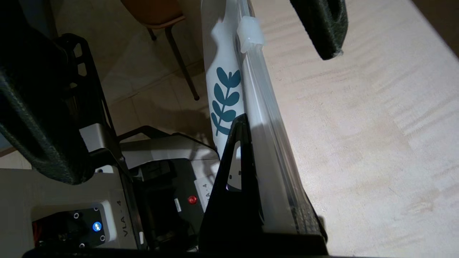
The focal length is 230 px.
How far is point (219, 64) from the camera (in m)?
0.131
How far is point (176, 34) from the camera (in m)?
1.150
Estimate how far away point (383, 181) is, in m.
0.193
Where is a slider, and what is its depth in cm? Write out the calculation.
Pixel: (249, 34)
Opposite edges: (246, 15), (253, 48)
Size in pixels = √((253 − 246)² + (48 − 15)²) = 34 px
True size ≈ 1.2 cm
Distance = focal length × true size / size in pixels = 230 × 1.2 / 34 = 8.1 cm
